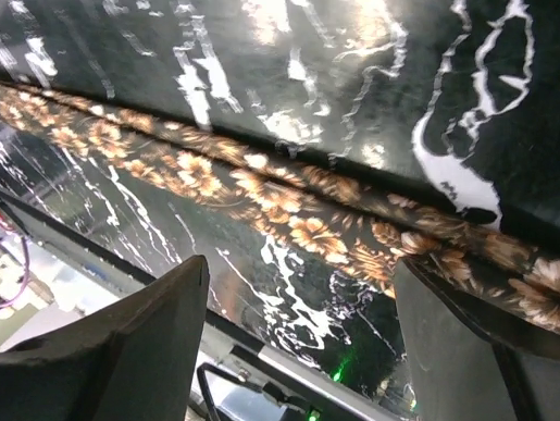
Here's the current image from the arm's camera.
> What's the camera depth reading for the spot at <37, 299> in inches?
66.7
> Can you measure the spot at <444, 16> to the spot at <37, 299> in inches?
75.5
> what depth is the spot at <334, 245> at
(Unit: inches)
6.2
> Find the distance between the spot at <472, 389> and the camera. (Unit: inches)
3.1
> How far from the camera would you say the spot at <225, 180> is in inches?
6.9
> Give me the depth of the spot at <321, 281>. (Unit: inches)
8.3
